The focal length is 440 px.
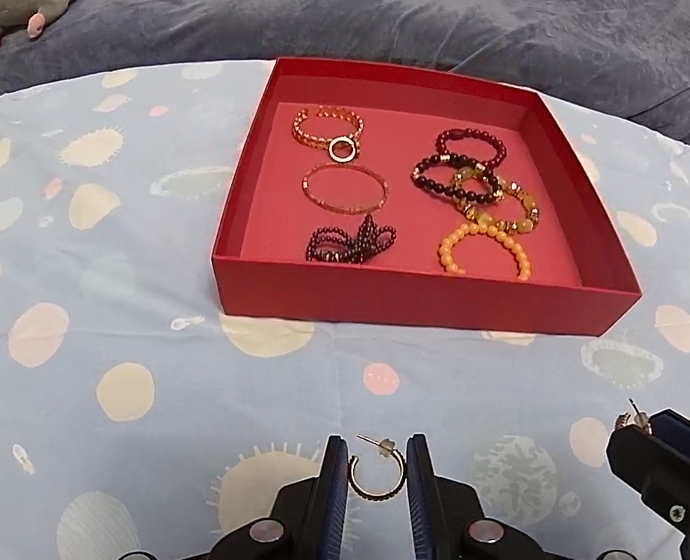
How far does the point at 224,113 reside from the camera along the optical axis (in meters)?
0.370

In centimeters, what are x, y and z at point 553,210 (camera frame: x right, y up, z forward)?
(16.8, 6.1, 32.5)

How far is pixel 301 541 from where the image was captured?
7.3cm

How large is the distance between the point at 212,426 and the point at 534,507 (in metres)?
0.170

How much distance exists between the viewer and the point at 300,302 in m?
0.227

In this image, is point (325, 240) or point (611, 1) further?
point (611, 1)

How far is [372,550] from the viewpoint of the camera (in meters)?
0.171

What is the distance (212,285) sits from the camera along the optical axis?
25.1cm

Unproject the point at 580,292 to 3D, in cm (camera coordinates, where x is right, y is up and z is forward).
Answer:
(12.8, -0.4, 21.4)

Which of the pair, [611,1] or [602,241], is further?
[611,1]

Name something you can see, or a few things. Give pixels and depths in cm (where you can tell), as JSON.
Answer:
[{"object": "red tray", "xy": [418, 303], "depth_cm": 22.7}, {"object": "gold hoop earring", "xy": [375, 477]}, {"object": "orange bead bracelet", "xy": [485, 246]}, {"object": "thin bangle", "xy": [345, 189]}, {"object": "dark beaded strand", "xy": [350, 239]}, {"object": "spotted blue cloth", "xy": [126, 328], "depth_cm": 23.0}]

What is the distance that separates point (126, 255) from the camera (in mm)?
260

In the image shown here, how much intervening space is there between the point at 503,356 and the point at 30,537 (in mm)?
283

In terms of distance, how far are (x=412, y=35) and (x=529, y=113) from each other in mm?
525

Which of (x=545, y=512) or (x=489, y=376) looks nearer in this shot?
(x=545, y=512)

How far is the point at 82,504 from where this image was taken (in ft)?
0.550

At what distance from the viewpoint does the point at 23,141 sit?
0.342m

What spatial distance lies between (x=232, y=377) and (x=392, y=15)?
81.2cm
